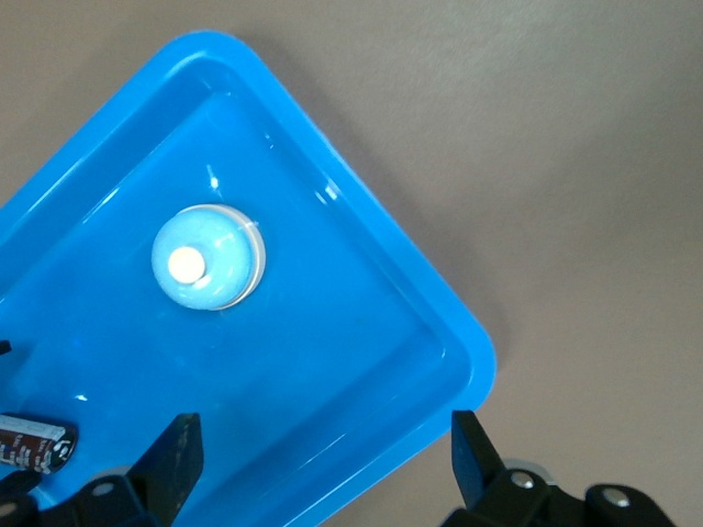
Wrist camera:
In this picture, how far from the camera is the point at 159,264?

The camera is separated from the point at 159,264 by 9 in.

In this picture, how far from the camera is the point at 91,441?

The camera is separated from the point at 91,441 by 11 in.

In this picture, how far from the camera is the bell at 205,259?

The camera is separated from the bell at 205,259 by 9 in.

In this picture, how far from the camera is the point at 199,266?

The camera is separated from the point at 199,266 by 9 in.

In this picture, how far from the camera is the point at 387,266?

The camera is separated from the point at 387,266 by 10 in.

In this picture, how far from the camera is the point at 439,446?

The camera is separated from the point at 439,446 by 11 in.

